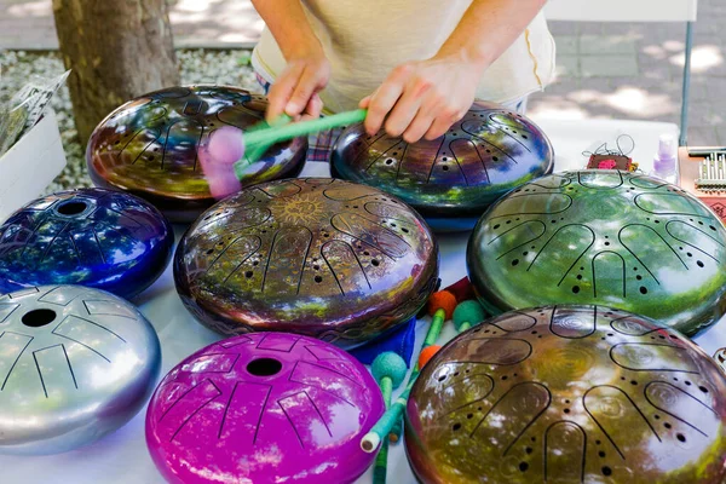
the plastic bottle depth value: 6.5 feet
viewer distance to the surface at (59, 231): 5.6 feet
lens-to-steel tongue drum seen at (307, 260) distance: 5.3 feet
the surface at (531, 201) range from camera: 5.5 feet
